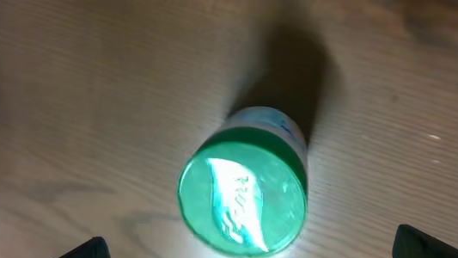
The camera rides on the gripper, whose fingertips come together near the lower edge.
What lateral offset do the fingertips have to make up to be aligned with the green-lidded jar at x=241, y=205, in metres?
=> 0.002 metres left
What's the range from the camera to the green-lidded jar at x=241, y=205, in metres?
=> Roughly 0.135 metres
